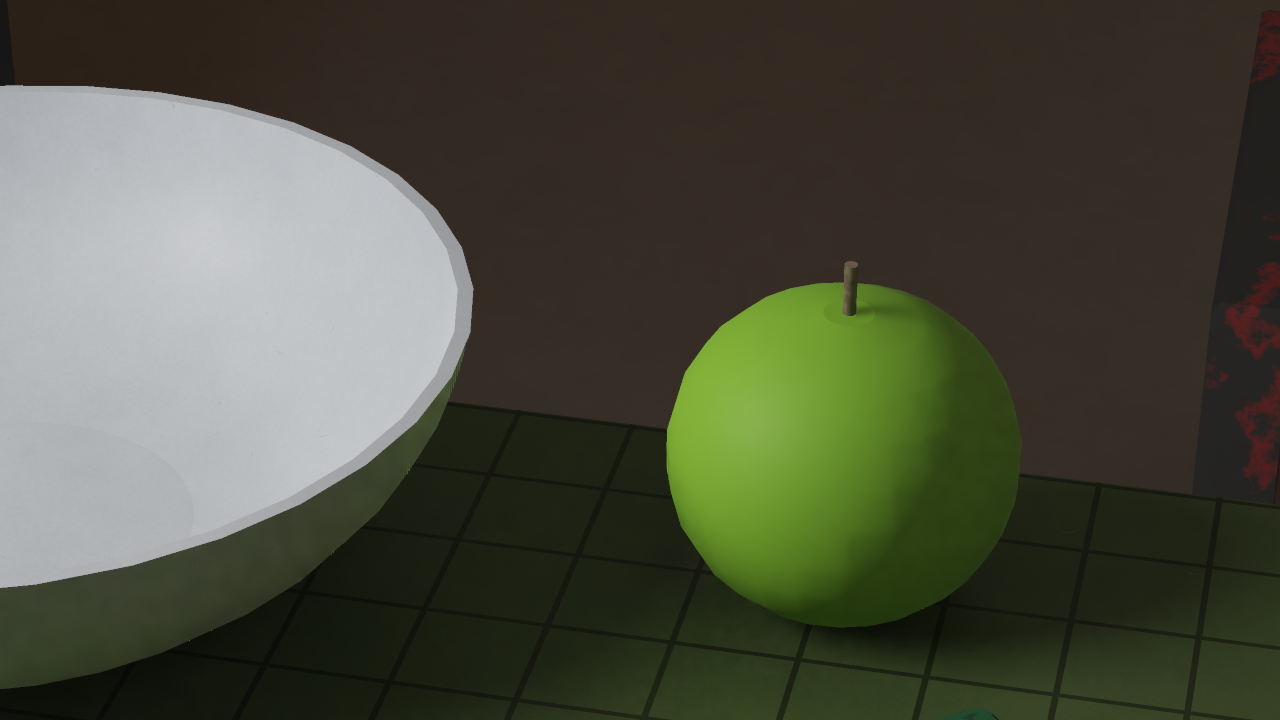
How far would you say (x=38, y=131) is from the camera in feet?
2.415

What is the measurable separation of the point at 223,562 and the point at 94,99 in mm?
170

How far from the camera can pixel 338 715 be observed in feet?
2.087

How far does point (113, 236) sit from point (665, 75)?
1931mm

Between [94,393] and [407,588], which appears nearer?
[407,588]

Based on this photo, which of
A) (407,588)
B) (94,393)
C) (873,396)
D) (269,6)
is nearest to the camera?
(873,396)

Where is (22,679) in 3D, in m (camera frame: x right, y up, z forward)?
(-0.108, -0.056, 0.607)

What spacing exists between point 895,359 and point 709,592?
0.068m

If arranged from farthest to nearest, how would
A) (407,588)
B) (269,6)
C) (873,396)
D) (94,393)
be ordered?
(269,6) → (94,393) → (407,588) → (873,396)

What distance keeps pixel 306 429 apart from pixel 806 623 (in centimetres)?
11.3

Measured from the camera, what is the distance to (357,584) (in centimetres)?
67.2

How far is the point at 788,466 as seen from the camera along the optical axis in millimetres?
625

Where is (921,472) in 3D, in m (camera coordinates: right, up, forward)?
(0.050, -0.020, 0.625)

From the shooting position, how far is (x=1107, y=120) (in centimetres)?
259.3

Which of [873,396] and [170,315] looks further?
[170,315]

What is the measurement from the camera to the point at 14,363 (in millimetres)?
726

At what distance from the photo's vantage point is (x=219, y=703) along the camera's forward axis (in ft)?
2.097

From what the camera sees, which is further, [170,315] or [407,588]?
[170,315]

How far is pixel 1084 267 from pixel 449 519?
1748 mm

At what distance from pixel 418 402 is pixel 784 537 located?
7.0 centimetres

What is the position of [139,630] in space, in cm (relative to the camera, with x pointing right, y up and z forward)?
(-8.6, -4.7, 60.0)

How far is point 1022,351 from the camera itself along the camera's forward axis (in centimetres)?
230.6

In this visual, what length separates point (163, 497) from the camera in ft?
2.265
